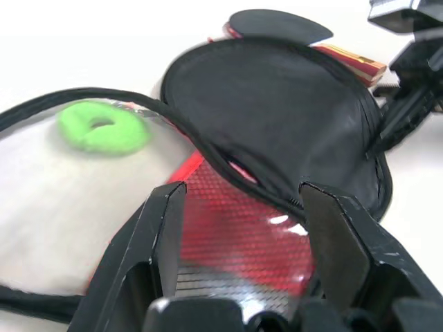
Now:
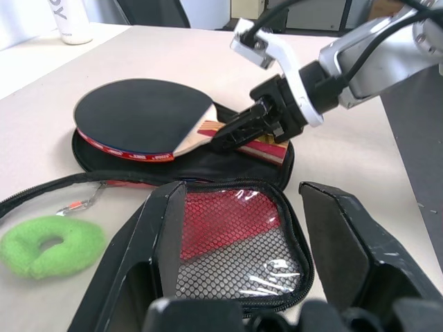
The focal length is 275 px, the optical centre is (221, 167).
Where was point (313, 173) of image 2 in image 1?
hidden
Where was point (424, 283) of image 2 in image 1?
on the gripper
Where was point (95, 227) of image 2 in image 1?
[144, 123]
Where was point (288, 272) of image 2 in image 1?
hidden
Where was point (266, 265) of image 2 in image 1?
hidden
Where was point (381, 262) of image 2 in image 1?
on the gripper
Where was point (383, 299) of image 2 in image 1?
on the gripper
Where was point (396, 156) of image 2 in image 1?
out of view
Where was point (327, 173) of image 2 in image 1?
hidden
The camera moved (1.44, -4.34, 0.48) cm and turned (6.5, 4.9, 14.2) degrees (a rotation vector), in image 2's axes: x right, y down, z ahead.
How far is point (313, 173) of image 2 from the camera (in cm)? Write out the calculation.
Match in image 1: hidden, so can't triangulate
Estimated depth ≈ 29.5 cm
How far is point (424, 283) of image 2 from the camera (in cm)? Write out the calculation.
Match in image 1: it moves with the camera, so can't triangulate
Estimated depth ≈ 6.0 cm
